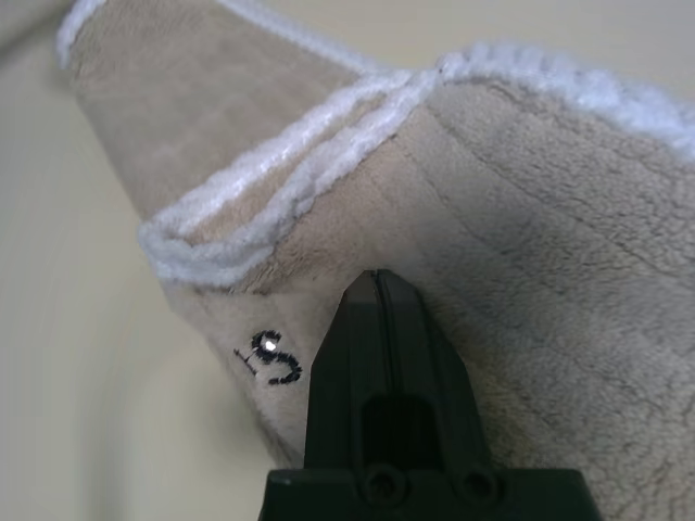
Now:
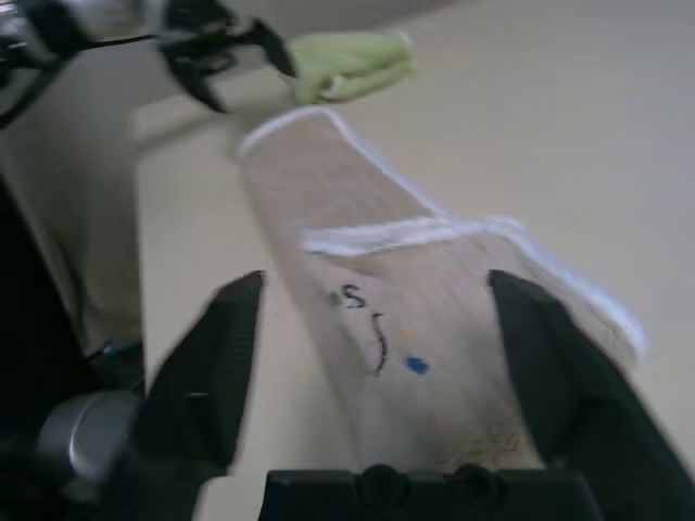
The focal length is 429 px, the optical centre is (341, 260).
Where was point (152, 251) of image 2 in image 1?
out of view
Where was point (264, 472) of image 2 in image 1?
out of view
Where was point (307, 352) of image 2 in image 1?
[226, 378]
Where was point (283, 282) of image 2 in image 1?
hidden
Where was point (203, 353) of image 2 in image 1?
on the gripper
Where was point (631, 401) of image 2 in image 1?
on the gripper
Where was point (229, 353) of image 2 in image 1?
on the gripper
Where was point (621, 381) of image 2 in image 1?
on the gripper
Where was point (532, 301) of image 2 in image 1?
on the gripper
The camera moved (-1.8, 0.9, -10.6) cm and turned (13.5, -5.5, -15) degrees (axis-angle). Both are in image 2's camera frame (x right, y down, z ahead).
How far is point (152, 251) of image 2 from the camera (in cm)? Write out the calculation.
Match in image 1: out of view, so can't triangulate
Estimated depth ≈ 35.3 cm
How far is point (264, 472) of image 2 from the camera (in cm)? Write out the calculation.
Match in image 1: out of view, so can't triangulate
Estimated depth ≈ 19.3 cm
